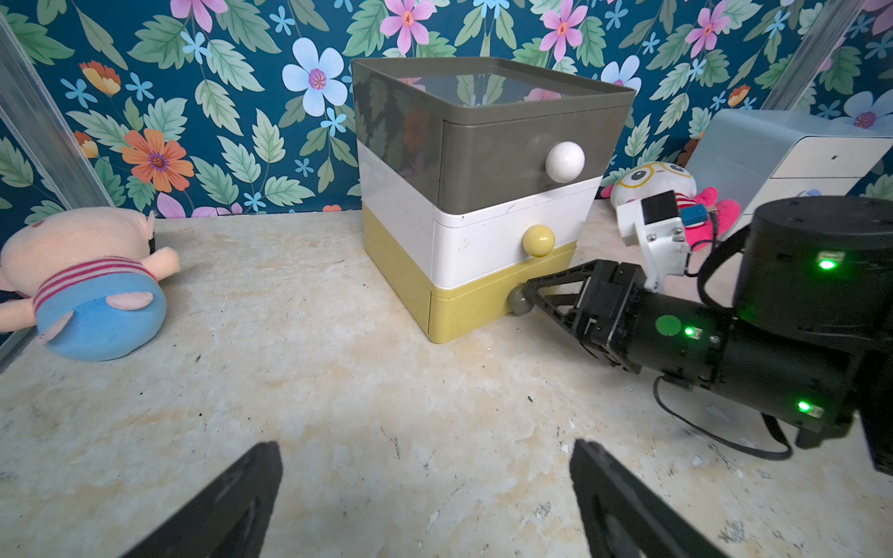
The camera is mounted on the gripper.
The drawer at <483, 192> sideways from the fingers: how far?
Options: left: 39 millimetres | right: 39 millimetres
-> right: 39 millimetres
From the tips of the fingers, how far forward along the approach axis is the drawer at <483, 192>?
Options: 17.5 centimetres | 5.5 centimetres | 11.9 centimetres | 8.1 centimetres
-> 17.5 centimetres
